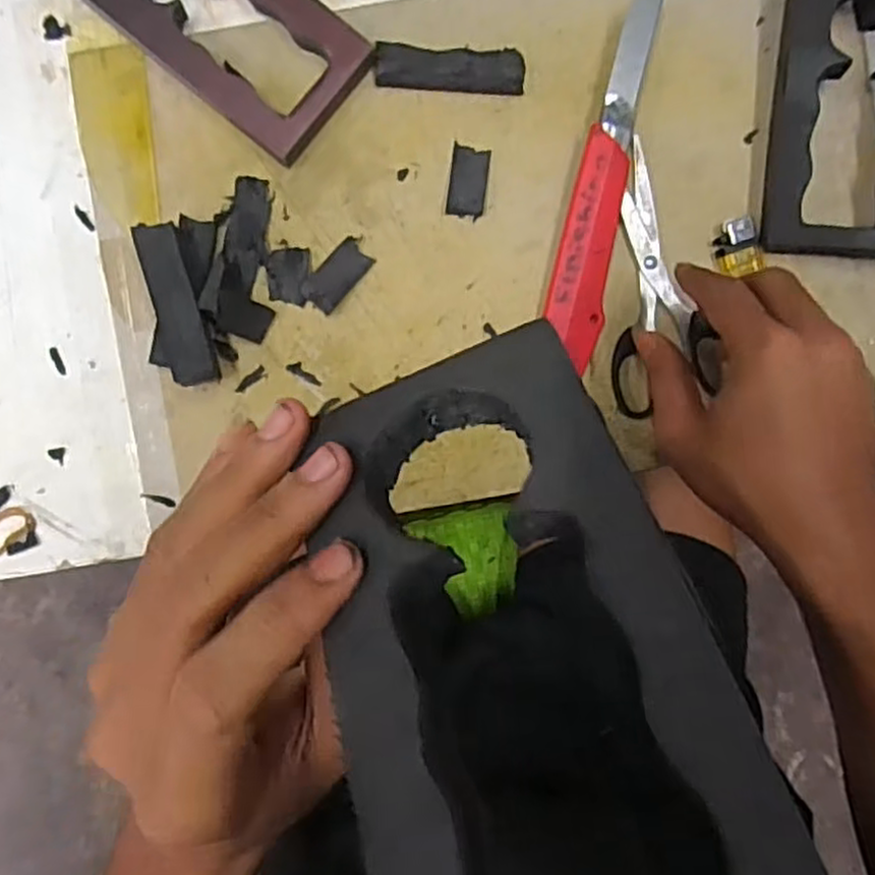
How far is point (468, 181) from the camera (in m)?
0.406
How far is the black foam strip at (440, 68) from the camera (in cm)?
40.8
